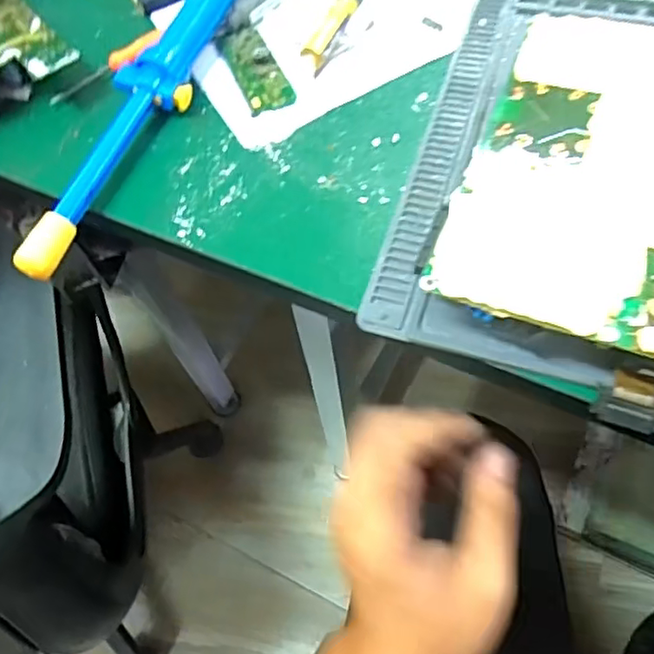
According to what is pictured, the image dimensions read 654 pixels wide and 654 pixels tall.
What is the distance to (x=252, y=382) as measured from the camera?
107.3 cm

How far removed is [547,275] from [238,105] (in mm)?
235

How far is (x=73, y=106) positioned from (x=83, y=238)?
0.10 metres

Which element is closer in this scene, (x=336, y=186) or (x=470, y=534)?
(x=470, y=534)

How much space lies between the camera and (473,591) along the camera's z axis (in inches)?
9.69

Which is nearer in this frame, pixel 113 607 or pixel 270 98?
pixel 270 98

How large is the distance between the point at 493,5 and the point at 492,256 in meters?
0.24

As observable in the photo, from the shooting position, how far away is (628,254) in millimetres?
258

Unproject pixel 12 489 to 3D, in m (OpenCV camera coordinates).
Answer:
(-0.216, 0.112, 0.408)

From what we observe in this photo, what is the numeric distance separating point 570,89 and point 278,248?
0.581 feet

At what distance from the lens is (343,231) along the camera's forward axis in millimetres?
330

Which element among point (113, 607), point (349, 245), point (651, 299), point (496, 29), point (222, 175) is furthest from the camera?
point (113, 607)

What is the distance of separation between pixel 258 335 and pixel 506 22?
0.73m

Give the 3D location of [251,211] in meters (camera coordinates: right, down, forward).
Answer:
(-0.043, -0.067, 0.343)

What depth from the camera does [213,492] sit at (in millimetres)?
1067

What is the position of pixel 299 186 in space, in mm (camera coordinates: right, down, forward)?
(-16, -83, 351)

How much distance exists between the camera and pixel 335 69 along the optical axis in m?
0.40

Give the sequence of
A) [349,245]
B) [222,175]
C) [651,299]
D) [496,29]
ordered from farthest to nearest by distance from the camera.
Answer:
[496,29] → [222,175] → [349,245] → [651,299]

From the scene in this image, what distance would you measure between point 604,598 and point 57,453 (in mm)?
832

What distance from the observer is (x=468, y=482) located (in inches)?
10.08

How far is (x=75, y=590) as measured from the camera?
1.672ft

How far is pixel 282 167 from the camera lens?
0.36m

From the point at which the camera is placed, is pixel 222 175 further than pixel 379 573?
Yes
